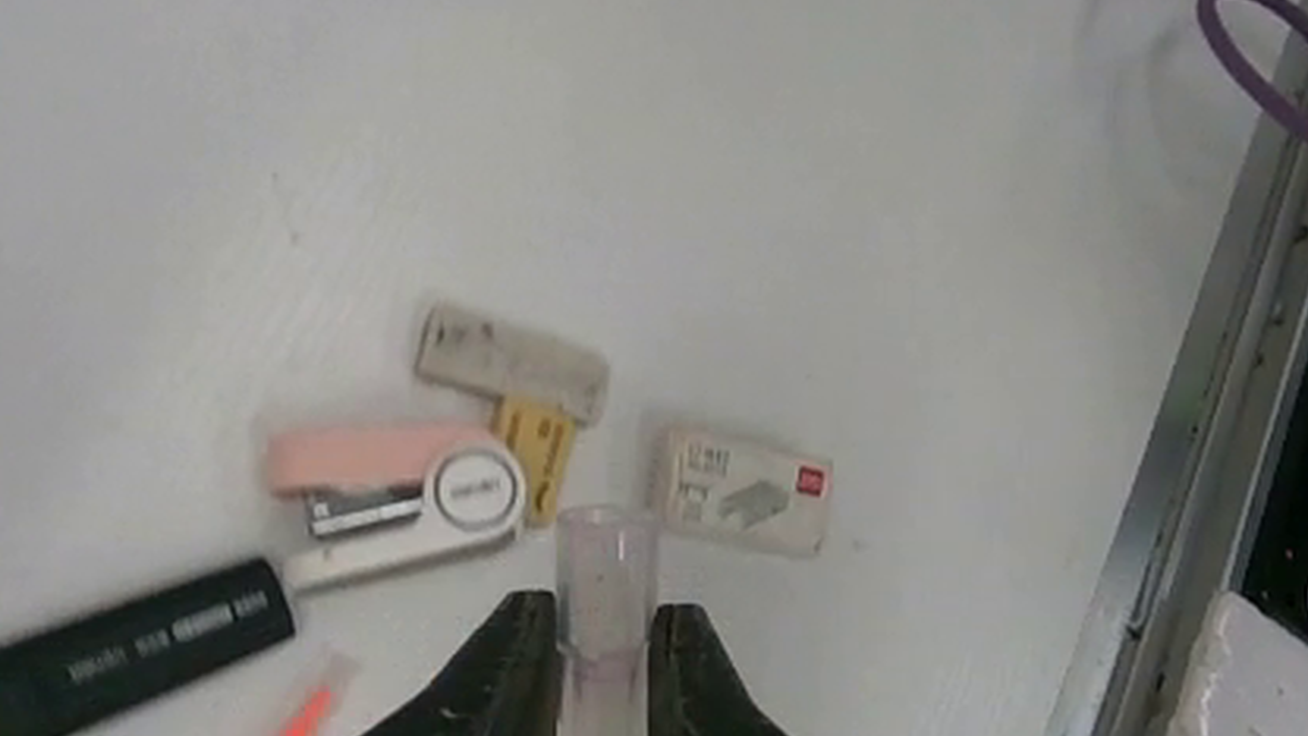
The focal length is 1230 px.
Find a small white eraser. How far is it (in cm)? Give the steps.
Pixel: (724, 489)
Edges: (729, 543), (752, 442)
Span in pixels = √((752 − 729)² + (543 − 442)²) = 104 px
Actual span ≈ 3.1 cm
Distance = focal length × actual span ÷ span in pixels = 1230 × 3.1 ÷ 104 = 36.7 cm
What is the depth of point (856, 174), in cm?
42.1
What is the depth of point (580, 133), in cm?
38.1
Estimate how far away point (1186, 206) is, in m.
0.486
